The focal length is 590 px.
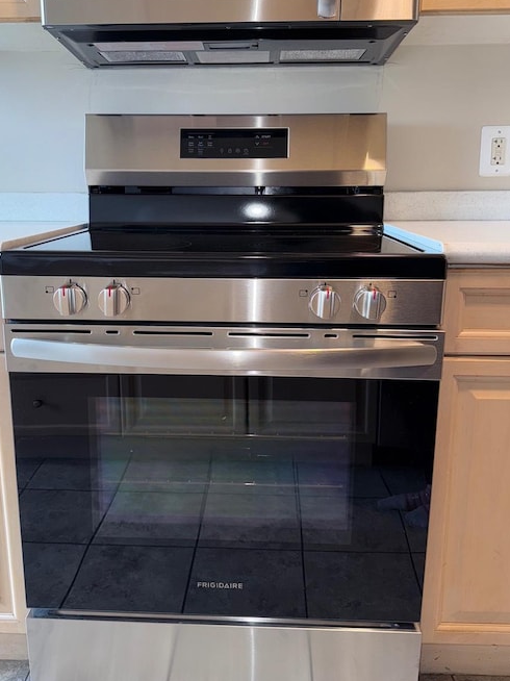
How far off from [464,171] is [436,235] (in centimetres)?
48

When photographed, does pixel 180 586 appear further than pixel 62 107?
No

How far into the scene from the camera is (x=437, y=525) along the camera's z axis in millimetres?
1145

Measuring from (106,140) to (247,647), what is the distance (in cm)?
116

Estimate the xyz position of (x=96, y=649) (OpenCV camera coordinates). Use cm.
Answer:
(-31, 60, 116)

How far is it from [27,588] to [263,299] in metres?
0.74

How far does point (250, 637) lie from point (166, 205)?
3.15 ft

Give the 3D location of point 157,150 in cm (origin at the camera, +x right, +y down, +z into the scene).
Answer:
(-24, -46, 140)

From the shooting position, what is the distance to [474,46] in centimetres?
145

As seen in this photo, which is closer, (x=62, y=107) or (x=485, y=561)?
(x=485, y=561)

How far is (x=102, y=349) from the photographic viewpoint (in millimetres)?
1014

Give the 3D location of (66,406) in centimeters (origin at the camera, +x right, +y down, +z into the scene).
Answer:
(-34, 12, 106)

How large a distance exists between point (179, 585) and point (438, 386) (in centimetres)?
62

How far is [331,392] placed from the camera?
104 cm

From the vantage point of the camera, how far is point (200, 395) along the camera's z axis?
1.04 meters

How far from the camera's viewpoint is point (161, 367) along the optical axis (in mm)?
1016

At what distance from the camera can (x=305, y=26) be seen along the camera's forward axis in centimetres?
112

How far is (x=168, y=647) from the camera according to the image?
116 cm

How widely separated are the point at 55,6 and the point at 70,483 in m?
0.91

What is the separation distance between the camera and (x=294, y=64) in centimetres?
143

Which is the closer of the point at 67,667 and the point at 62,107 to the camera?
the point at 67,667
